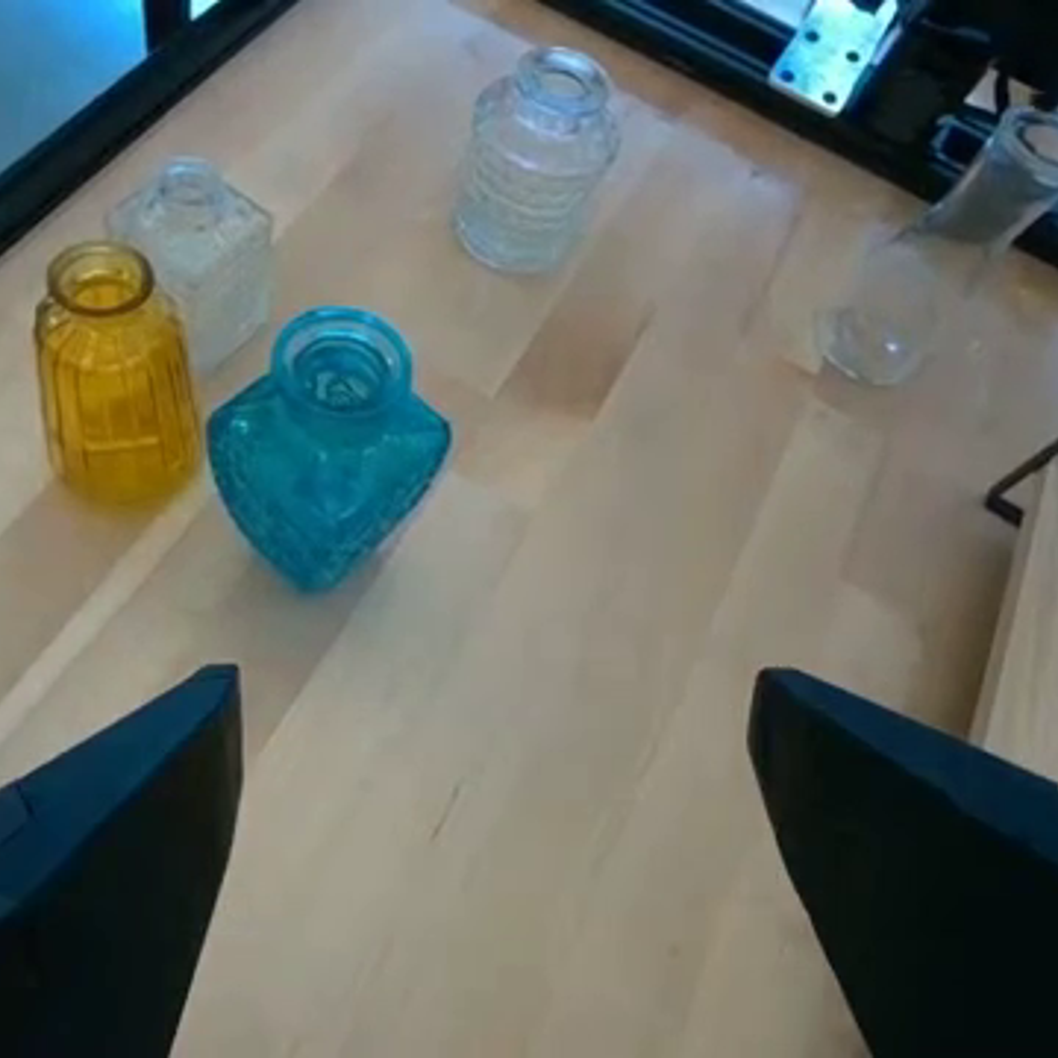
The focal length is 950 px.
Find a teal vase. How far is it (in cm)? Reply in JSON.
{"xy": [327, 445], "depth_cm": 32.6}
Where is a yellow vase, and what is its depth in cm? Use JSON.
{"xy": [119, 371], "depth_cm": 35.1}
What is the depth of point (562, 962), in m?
0.359
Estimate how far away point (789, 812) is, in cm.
9.7
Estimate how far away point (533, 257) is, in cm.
51.4
